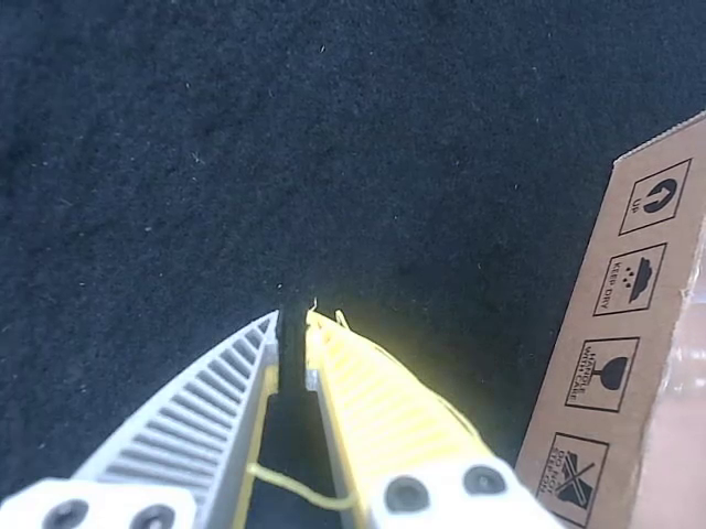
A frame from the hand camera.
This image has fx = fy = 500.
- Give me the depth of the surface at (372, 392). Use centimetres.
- 10.3 cm
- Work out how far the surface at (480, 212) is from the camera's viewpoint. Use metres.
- 0.184 m
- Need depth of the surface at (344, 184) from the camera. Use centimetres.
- 17.4 cm
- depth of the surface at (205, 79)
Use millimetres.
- 170 mm
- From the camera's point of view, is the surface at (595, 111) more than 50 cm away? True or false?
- false
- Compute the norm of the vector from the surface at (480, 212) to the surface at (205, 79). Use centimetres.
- 10.7 cm
